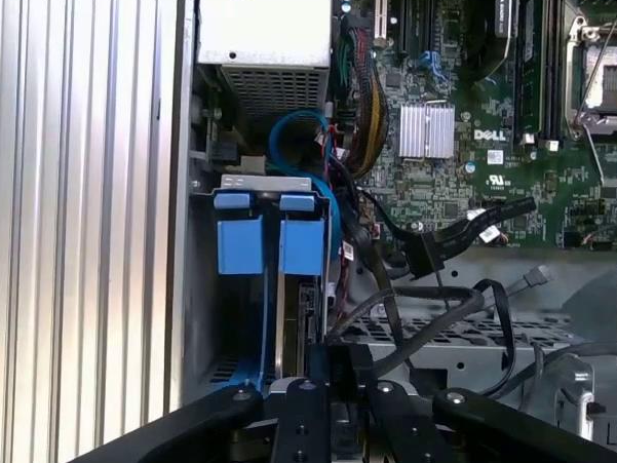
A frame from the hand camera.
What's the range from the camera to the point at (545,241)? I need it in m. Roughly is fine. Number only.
0.34

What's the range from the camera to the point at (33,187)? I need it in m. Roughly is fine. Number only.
0.36

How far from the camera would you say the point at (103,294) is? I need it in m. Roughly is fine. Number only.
0.36

